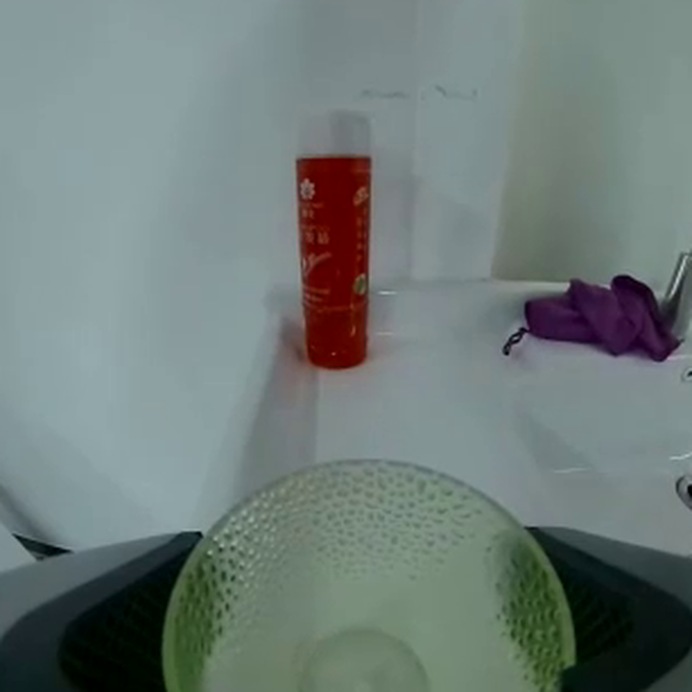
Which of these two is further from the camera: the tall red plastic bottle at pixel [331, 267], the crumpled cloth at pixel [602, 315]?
That's the crumpled cloth.
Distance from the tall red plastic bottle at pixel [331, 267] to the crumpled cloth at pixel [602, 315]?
Roughly 29.2 cm in a straight line.
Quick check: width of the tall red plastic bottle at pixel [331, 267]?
My estimate is 5.3 cm.
